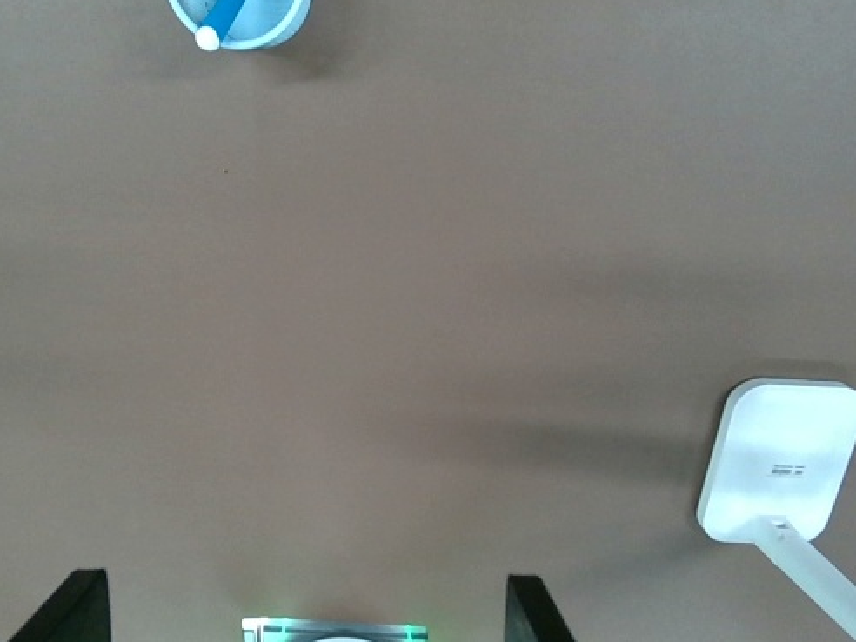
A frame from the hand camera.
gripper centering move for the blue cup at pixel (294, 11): 3 cm to the left; 24 cm up
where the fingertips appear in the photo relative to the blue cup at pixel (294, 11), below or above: below
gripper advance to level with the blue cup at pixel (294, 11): 28 cm
